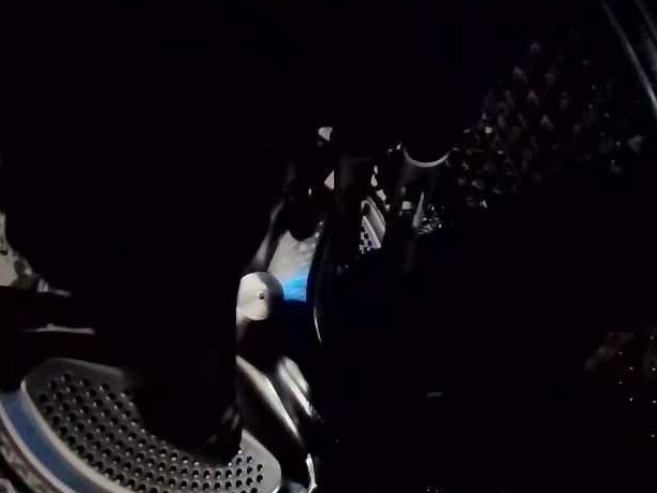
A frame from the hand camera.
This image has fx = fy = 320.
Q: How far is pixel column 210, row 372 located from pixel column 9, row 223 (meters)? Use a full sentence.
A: The distance from pixel column 210, row 372 to pixel column 9, row 223 is 0.043 meters.
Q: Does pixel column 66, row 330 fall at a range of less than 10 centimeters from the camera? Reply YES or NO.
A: YES
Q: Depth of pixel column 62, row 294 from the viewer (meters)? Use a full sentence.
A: Pixel column 62, row 294 appears at a camera distance of 0.064 meters.
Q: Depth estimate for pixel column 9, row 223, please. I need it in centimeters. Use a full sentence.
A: The range from the camera to pixel column 9, row 223 is 5.2 centimeters.
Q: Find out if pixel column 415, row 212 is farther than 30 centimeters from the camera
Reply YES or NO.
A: NO
